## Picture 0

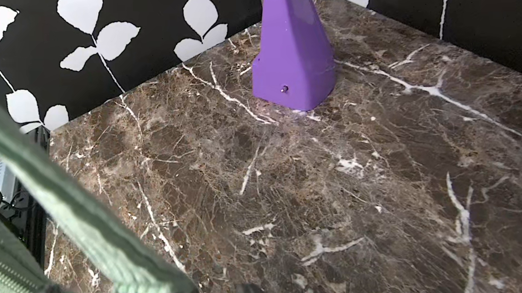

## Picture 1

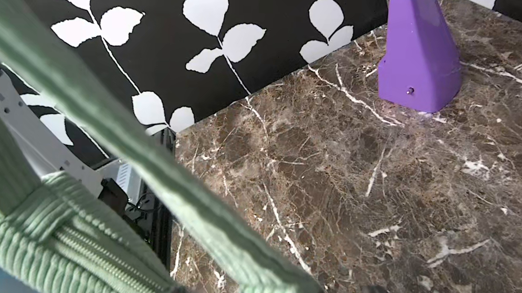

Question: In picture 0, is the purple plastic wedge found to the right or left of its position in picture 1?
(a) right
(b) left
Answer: b

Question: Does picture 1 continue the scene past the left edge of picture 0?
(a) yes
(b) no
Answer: a

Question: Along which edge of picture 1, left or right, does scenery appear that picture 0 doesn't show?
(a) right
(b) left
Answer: b

